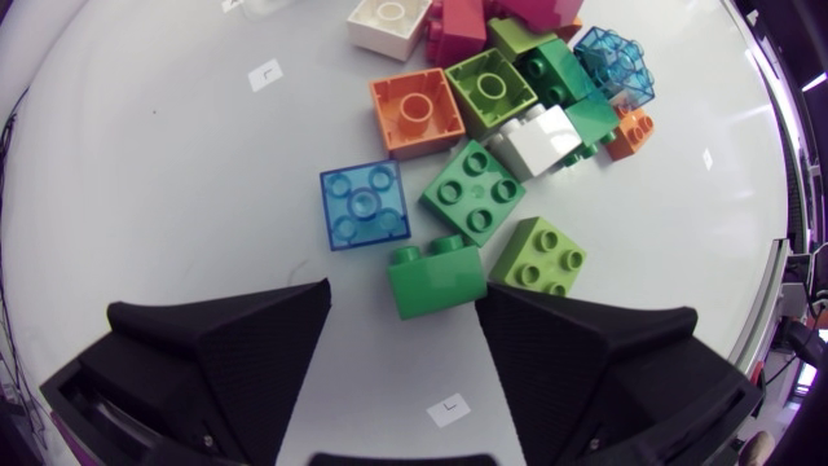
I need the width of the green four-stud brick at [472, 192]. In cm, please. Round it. 3
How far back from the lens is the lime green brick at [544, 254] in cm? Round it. 11
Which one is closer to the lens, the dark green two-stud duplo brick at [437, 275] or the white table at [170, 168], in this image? dark green two-stud duplo brick
